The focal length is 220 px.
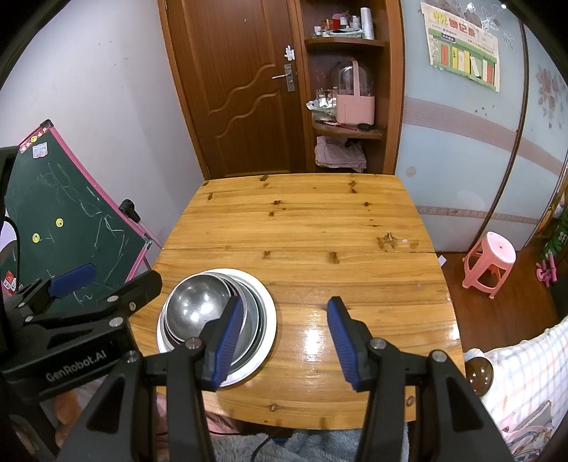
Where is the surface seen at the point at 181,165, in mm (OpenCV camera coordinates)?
(-737, -574, 1360)

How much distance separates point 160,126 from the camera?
106.0cm

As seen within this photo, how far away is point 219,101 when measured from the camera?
1.217 m

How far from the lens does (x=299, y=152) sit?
1.480 metres

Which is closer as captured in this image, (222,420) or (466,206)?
(222,420)

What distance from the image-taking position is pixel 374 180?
606 millimetres

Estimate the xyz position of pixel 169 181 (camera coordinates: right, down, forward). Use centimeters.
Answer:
(-76.2, -42.0, 124.5)

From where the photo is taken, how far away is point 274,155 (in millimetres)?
1524

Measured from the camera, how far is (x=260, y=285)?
38.0 centimetres

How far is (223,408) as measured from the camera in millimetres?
252

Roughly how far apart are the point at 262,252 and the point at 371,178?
0.413m

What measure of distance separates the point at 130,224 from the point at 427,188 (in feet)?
4.260

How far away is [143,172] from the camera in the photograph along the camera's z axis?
3.270 feet

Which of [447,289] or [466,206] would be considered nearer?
[447,289]

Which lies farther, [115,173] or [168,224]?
[168,224]

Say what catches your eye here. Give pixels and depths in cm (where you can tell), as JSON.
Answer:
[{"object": "pink stool", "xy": [491, 263]}, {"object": "bowls", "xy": [199, 305], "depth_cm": 29.3}]

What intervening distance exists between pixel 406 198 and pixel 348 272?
0.315m

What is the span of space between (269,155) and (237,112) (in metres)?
0.413
